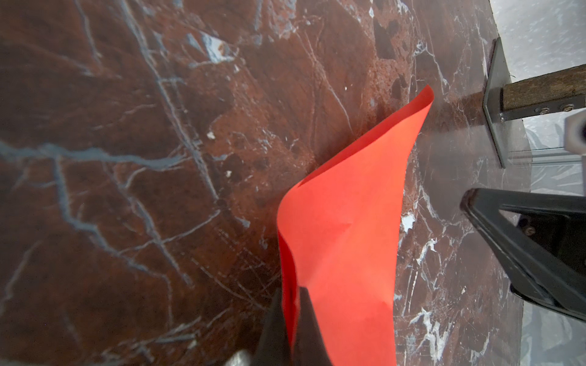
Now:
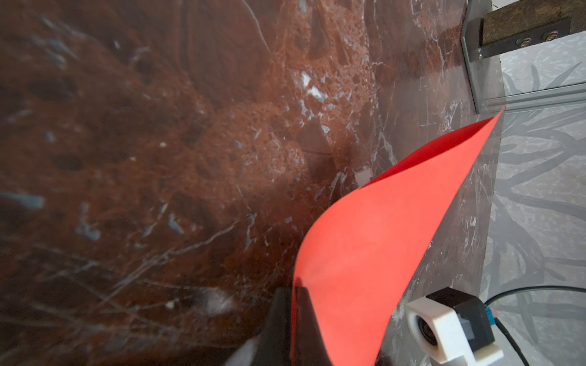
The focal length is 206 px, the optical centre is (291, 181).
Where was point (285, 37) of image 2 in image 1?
[361, 123]
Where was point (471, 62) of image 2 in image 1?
[493, 123]
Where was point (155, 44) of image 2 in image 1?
[301, 136]
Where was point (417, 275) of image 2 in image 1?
[453, 319]
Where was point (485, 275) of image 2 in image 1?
[525, 337]
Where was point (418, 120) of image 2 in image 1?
[449, 175]
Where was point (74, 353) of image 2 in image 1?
[249, 319]
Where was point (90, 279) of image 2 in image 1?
[260, 273]
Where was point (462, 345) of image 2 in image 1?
out of view
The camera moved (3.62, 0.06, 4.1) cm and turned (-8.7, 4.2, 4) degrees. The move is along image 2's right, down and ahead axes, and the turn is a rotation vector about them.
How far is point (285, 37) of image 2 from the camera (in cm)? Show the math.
In image 1: (361, 123)
Lens distortion: small, but non-square pixels can throw off triangulation
Estimated depth ~ 9.1 cm
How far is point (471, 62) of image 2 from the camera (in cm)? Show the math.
In image 1: (493, 123)
Lens distortion: small, but non-square pixels can throw off triangulation
Estimated depth ~ 27.4 cm
